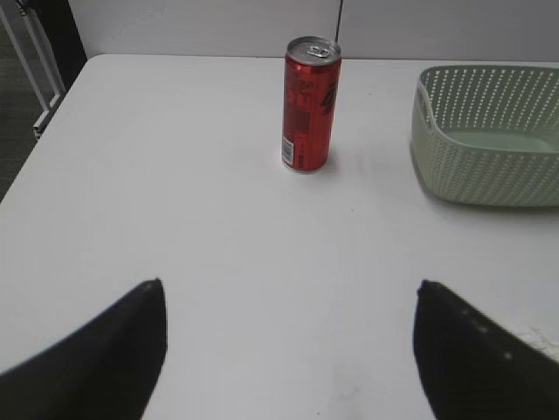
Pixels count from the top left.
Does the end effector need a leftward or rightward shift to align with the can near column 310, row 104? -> Right
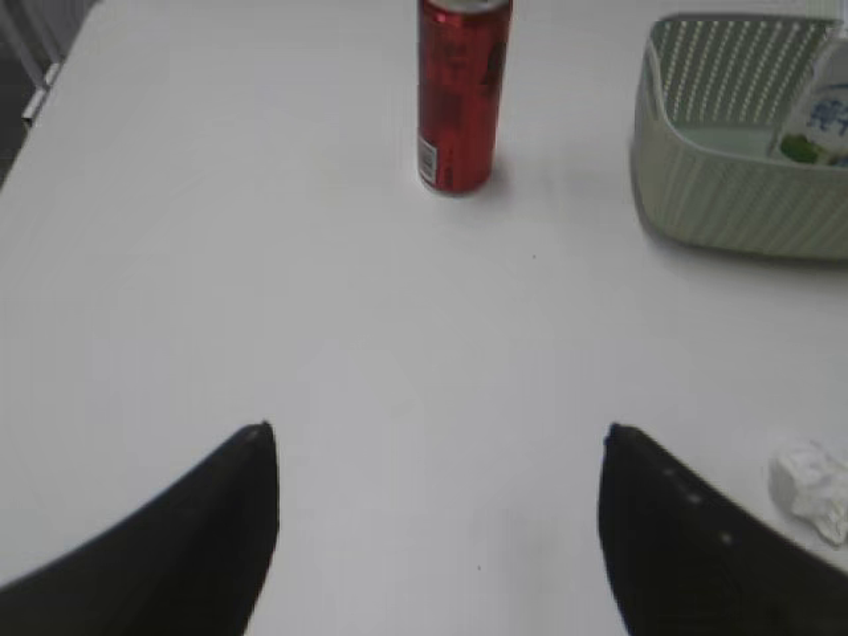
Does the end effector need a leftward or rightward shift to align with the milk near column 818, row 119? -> Right
